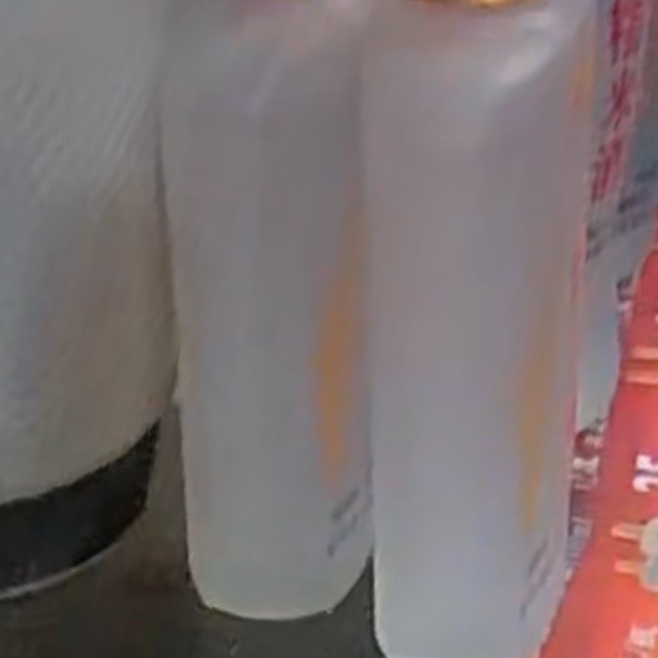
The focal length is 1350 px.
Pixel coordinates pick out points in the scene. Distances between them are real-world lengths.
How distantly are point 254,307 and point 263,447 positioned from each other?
2.6 centimetres

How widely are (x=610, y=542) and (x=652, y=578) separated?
0.041 ft

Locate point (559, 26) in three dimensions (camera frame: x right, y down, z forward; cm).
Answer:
(3.0, -3.9, 18.1)

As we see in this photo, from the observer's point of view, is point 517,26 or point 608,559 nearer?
point 517,26

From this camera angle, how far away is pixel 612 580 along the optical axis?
244 mm

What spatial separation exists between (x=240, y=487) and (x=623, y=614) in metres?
0.071

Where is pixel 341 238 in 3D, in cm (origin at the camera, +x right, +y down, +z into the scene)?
(0.2, -1.3, 19.7)

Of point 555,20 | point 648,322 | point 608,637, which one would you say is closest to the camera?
point 555,20

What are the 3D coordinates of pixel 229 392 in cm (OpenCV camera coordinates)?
(-1.6, 1.0, 21.2)

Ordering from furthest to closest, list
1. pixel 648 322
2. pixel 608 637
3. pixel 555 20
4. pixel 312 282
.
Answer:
pixel 648 322 → pixel 608 637 → pixel 312 282 → pixel 555 20

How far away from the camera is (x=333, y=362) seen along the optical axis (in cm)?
21.0

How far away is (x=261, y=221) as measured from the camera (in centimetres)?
19.5

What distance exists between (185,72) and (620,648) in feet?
0.387

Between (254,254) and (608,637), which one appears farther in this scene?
(608,637)

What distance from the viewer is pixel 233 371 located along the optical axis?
210 mm

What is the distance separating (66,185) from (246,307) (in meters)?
0.032

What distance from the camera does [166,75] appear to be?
0.194 m

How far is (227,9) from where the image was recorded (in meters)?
0.197

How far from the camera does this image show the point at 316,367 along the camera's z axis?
0.210 m

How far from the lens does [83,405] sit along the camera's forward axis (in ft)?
0.714

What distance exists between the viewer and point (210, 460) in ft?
0.711

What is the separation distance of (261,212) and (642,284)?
0.625 feet

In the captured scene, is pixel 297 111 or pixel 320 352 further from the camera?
pixel 320 352
